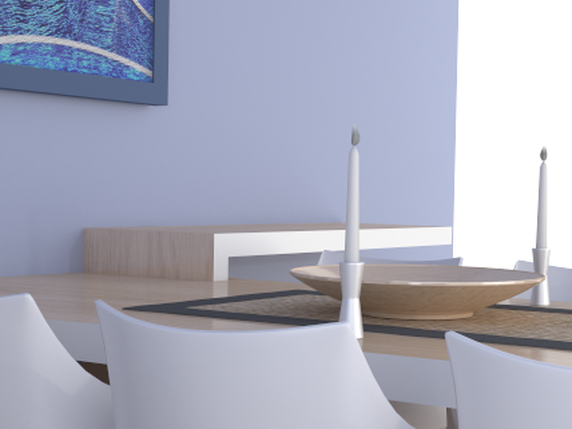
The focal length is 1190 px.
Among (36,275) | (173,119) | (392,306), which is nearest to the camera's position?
(392,306)

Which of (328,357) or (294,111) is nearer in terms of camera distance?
(328,357)

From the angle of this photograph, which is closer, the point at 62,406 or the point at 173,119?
the point at 62,406

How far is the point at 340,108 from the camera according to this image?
4349mm

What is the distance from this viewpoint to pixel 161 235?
10.4 ft

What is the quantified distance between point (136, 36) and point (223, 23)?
48 centimetres

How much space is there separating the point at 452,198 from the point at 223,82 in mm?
1605

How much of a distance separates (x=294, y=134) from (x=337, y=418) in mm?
2669

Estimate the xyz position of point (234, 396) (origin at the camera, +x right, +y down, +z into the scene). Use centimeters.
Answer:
(-7, 23, 154)

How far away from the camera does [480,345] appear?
1.35 m

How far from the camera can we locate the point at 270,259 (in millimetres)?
4032

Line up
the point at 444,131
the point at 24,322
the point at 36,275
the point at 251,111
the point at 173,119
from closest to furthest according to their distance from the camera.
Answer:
1. the point at 24,322
2. the point at 36,275
3. the point at 173,119
4. the point at 251,111
5. the point at 444,131

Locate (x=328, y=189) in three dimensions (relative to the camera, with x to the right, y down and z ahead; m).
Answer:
(0.15, -0.09, 4.30)

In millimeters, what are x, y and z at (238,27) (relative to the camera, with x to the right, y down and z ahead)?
(-151, -603, 3858)

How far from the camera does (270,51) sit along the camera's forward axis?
400 centimetres

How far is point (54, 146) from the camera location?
3.24 meters

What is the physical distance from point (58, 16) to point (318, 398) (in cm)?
191

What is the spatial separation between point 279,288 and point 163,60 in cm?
92

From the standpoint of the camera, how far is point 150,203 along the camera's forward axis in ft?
11.6

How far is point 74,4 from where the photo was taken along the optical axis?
125 inches

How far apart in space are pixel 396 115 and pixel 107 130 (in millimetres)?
1596

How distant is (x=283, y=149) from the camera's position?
4.08m

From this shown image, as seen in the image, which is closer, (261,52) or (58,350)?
(58,350)
